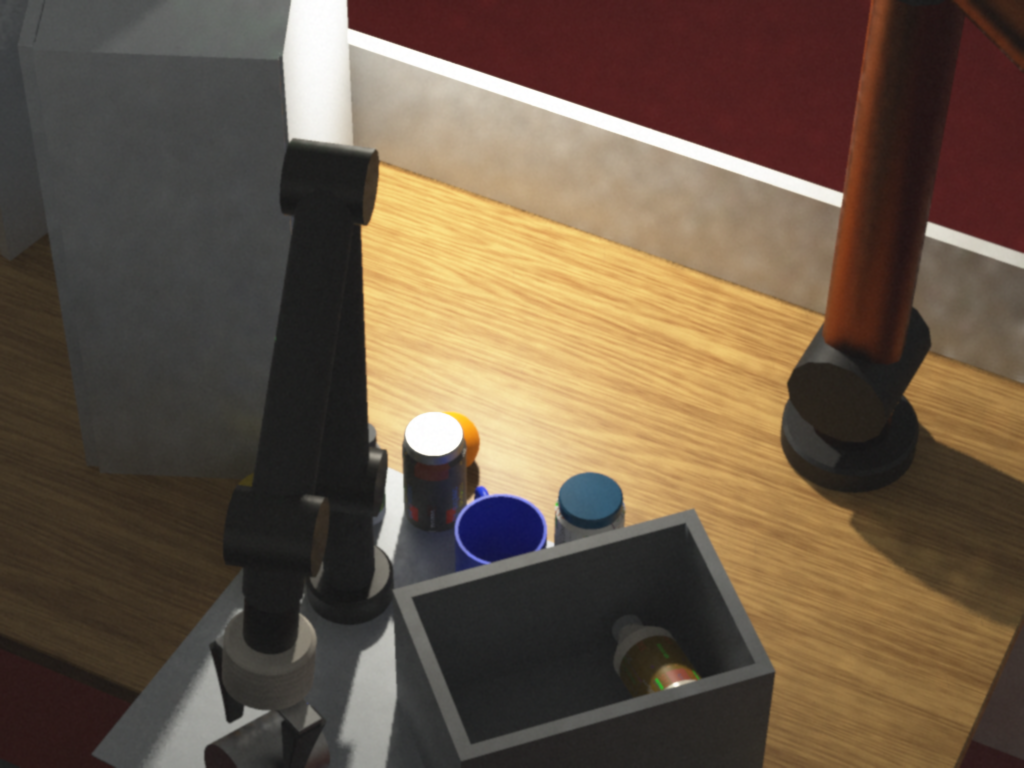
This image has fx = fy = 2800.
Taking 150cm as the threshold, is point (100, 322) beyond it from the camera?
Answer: Yes.
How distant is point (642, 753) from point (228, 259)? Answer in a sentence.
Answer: They're about 61cm apart.
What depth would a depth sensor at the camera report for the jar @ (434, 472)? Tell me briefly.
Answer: 278cm from the camera.
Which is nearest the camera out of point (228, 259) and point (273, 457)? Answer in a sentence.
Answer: Point (273, 457) is closer.
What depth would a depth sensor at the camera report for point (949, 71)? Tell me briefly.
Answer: Around 251cm.
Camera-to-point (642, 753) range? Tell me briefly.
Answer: Approximately 256cm.
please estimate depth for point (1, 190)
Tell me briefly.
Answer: Around 303cm.
